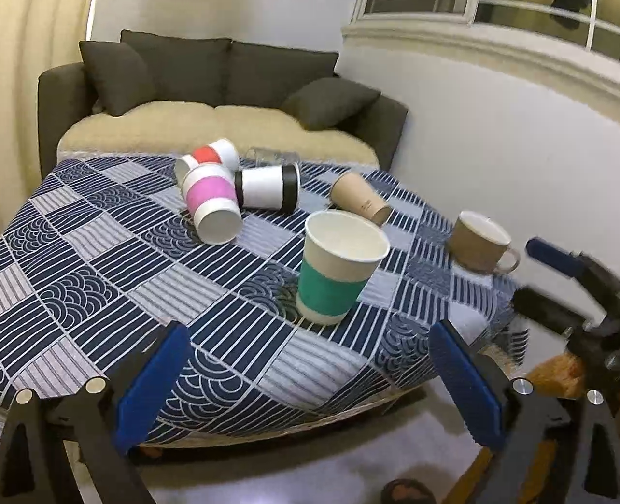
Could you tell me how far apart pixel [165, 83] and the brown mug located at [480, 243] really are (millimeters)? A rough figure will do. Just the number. 1304
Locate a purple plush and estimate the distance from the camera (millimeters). not in the image
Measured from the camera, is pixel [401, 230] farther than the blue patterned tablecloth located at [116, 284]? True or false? true
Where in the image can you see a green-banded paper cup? [337, 267]
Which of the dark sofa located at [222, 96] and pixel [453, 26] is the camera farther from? dark sofa located at [222, 96]
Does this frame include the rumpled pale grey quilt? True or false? false
